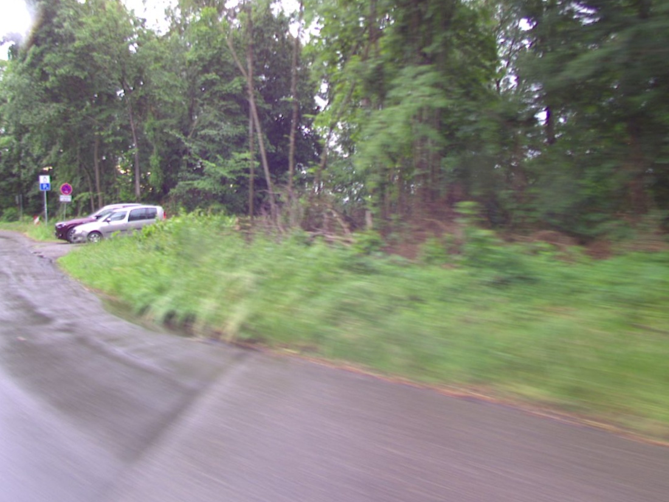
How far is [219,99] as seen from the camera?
3801cm

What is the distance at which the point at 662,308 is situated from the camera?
6324 millimetres

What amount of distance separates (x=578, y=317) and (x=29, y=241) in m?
33.3

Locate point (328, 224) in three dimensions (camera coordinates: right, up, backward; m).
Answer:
(-0.18, 0.67, -15.41)

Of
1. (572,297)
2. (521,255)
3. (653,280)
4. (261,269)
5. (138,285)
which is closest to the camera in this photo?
(653,280)

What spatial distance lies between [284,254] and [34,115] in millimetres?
31033

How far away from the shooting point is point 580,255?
9.81m

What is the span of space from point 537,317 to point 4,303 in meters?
9.22

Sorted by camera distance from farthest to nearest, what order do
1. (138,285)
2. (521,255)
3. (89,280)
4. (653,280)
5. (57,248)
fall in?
(57,248) → (89,280) → (138,285) → (521,255) → (653,280)

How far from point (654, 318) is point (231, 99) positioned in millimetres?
35413

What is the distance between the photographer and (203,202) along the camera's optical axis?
4094 cm

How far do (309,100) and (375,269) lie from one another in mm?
35680

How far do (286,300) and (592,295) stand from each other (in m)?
3.69

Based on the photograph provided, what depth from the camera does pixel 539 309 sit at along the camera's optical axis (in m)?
6.69

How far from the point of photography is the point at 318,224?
15.8 meters

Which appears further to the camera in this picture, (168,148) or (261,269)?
(168,148)

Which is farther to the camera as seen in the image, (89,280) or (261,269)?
(89,280)

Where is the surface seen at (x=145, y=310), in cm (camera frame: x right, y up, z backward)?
(-310, -94, -970)

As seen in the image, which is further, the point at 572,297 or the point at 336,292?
the point at 336,292

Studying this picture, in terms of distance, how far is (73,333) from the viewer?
3189 cm

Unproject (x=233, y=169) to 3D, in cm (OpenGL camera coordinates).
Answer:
(-606, 469, -3544)

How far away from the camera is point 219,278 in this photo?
9.83 metres

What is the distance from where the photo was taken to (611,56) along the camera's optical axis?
372 inches
